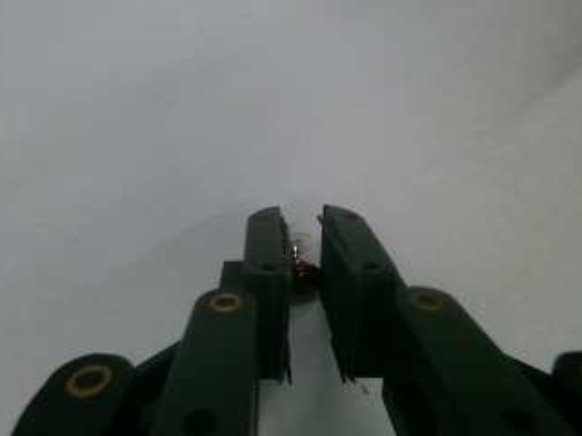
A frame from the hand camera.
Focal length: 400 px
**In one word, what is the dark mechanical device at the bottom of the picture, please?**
Gripper

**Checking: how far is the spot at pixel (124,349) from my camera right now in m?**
The spot at pixel (124,349) sits about 0.096 meters away.

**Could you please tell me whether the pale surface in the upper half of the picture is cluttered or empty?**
Empty

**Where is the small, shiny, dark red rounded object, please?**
Between the two dark jaws

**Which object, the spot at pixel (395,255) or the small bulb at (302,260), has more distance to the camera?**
The spot at pixel (395,255) sits farther back.

